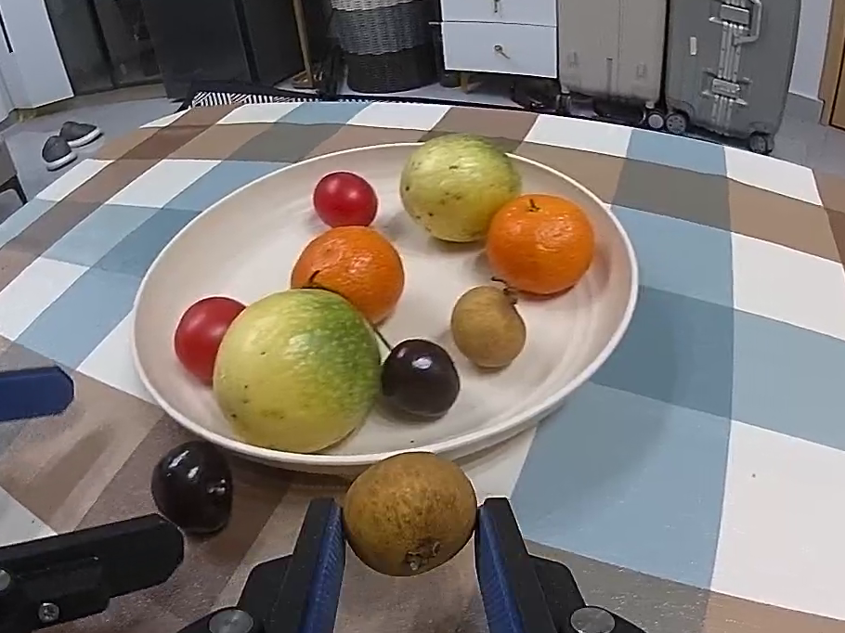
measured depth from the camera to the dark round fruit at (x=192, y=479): 153mm
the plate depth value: 264mm
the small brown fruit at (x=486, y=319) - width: 23mm
